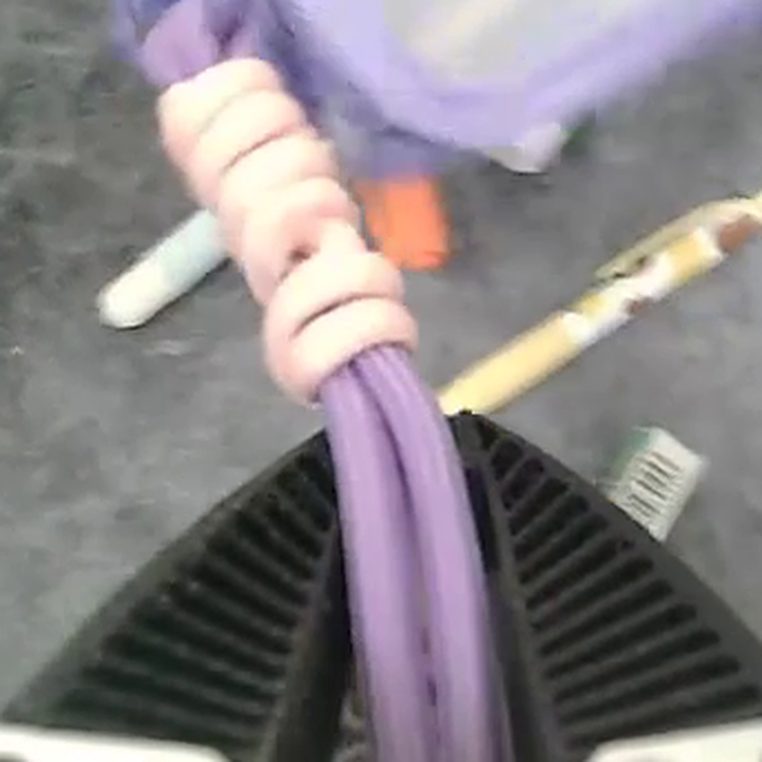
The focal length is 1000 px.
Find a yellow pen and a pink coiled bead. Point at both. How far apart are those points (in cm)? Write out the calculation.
Yellow pen: pixel (614, 302), depth ≈ 26.4 cm
Pink coiled bead: pixel (282, 220), depth ≈ 11.5 cm
Gap in the image plane ≈ 5.6 cm
Depth gap = 26.4 − 11.5 = 14.9 cm
Total distance = √(gap in the image plane² + depth gap²) = √(5.6² + 14.9²) = 15.9 cm
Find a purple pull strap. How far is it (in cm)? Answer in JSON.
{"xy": [386, 395], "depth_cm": 11.0}
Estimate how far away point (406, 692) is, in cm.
9.7
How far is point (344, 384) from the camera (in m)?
0.111
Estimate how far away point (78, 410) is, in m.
0.233
